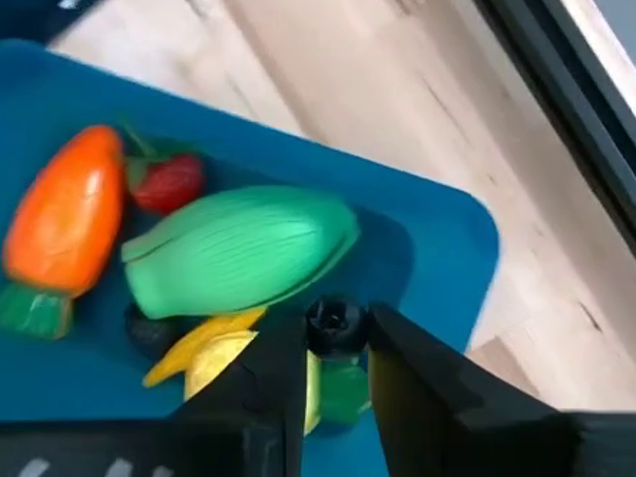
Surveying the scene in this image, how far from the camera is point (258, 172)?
20.6 centimetres

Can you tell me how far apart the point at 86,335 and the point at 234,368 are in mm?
170

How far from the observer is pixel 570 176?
21.5cm

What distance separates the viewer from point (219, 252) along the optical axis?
0.170 m

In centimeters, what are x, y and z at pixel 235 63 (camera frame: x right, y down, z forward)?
(-3.8, -8.1, 21.4)

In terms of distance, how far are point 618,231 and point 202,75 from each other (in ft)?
0.664

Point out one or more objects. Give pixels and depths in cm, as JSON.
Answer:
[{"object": "orange carrot", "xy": [65, 219], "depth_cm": 17.8}]

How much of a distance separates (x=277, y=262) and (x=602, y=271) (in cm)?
15.0

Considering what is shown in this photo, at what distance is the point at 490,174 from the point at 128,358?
0.613 feet

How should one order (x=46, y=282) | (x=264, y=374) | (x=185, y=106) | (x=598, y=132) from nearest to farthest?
(x=264, y=374)
(x=185, y=106)
(x=46, y=282)
(x=598, y=132)

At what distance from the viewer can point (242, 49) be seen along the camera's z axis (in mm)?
214

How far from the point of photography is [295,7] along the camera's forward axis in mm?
214

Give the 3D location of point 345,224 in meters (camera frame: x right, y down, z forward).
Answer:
(0.011, -0.006, 0.188)

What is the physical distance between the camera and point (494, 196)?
215 millimetres

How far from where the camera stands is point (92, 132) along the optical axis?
189 mm

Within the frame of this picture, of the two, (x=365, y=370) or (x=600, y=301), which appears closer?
(x=365, y=370)

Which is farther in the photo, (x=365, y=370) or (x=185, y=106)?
(x=365, y=370)

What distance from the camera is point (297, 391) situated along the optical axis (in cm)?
7.2
